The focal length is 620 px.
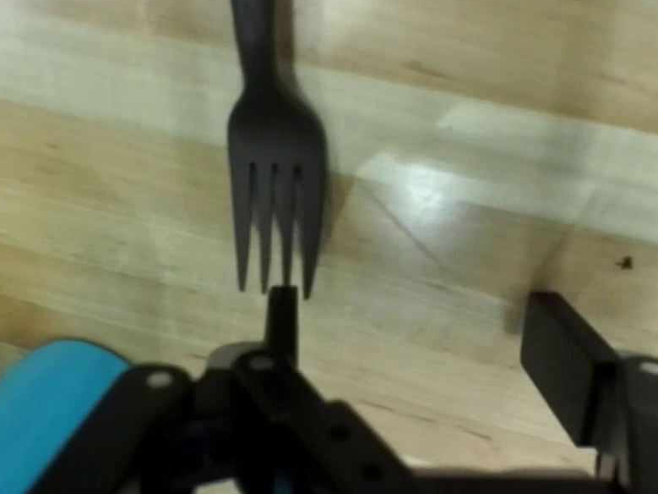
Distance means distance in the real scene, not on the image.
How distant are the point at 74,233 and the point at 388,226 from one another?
99mm

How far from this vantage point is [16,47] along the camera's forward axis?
0.158 m

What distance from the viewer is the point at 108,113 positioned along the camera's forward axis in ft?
0.538

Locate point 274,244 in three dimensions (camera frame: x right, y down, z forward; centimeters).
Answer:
(-1.5, -0.1, 17.4)

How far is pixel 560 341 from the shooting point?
0.151m

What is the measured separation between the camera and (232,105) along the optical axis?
155 millimetres

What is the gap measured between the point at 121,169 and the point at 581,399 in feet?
0.434

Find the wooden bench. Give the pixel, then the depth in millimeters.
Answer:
(456,88), 141 millimeters

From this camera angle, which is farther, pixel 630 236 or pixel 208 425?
pixel 630 236

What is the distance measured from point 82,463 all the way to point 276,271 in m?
0.098

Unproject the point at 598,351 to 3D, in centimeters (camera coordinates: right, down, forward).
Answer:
(5.8, 2.2, 13.5)

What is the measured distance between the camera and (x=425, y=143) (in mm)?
150

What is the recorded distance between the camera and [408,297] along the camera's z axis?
0.179m

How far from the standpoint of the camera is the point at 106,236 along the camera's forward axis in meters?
0.190

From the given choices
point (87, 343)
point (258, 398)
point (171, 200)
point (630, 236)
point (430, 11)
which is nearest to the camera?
point (258, 398)

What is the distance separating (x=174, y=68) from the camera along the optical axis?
0.153 m

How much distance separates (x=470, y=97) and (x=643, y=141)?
0.039 metres

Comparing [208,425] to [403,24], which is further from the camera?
[403,24]
